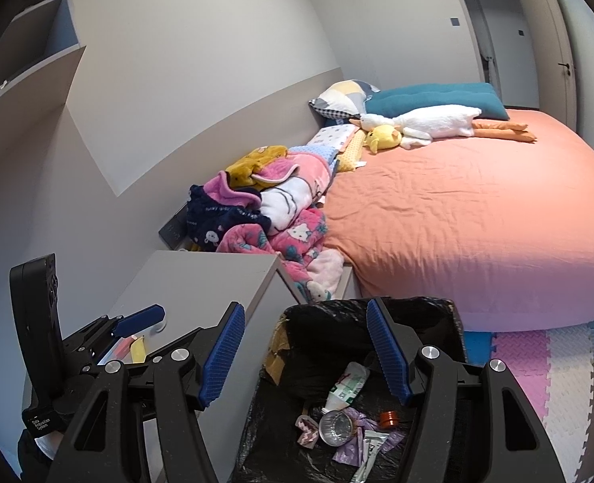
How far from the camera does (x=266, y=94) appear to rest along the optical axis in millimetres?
1180

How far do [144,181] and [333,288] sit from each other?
686mm

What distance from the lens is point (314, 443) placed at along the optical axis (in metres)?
0.384

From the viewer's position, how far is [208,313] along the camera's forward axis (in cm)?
40.0

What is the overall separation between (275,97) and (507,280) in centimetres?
141.4

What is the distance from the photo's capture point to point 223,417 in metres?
0.307

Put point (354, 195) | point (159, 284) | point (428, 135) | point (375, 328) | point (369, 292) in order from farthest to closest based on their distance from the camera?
point (428, 135)
point (354, 195)
point (369, 292)
point (159, 284)
point (375, 328)

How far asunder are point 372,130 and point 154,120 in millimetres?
1155

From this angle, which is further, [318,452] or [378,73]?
[378,73]

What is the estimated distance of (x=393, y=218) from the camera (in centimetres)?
82.6

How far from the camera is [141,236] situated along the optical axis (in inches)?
26.10

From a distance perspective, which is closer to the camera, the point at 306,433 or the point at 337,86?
the point at 306,433

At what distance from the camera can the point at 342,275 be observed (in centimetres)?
77.6

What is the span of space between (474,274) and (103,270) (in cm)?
110.4

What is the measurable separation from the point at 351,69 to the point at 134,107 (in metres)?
2.384

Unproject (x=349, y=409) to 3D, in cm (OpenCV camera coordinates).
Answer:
(10.9, 35.6, 42.6)

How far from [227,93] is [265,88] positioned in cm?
31.9

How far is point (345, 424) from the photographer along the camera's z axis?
400 millimetres

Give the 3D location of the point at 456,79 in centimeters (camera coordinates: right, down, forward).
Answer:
(162.8, -168.8, 173.0)

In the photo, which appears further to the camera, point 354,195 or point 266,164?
point 354,195

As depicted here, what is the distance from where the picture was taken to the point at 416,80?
1939 mm

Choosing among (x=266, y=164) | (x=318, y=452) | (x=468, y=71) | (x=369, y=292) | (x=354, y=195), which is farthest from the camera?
(x=468, y=71)

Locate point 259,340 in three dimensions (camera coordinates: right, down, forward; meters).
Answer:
(-0.066, 0.172, 0.400)
